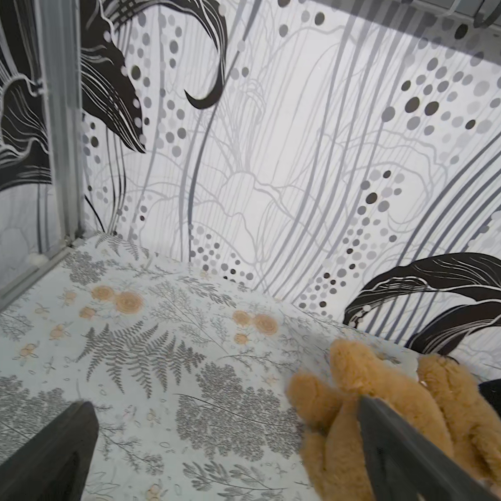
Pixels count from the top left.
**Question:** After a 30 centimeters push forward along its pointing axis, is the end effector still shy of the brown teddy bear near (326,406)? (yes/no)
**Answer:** no

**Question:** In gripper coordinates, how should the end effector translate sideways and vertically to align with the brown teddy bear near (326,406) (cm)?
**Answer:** right 12.5 centimeters, down 21.5 centimeters

